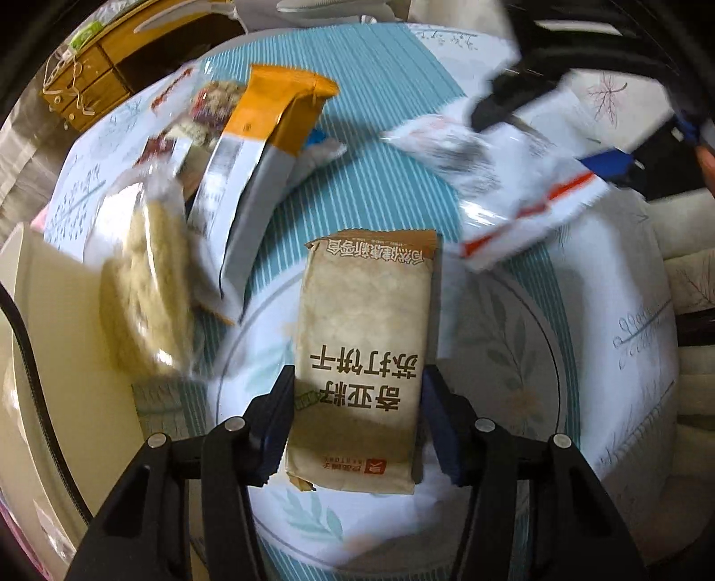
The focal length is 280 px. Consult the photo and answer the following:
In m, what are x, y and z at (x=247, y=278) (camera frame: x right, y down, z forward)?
(-0.053, -0.012, 0.125)

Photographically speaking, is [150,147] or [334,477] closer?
[334,477]

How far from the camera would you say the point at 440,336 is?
0.425ft

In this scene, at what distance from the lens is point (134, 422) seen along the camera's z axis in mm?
113

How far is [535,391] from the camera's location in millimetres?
124

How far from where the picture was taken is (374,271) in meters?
0.12

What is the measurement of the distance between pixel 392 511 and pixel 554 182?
0.18 meters

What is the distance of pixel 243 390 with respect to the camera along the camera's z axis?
0.12 metres

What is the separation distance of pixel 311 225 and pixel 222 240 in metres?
0.05

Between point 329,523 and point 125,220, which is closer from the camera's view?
point 125,220

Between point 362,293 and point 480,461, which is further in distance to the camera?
point 362,293

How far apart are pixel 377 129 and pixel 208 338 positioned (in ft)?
0.52

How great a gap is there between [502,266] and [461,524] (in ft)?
0.49

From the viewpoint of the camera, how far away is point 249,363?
0.13 meters

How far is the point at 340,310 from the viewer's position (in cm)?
11.3

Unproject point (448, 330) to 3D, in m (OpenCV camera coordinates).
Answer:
(0.045, 0.013, 0.130)

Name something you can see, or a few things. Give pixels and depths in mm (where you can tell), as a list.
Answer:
- white plate (513,353): 128 mm
- cream box (49,339)
- beige cracker packet (364,353): 110 mm

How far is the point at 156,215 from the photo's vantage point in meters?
0.09
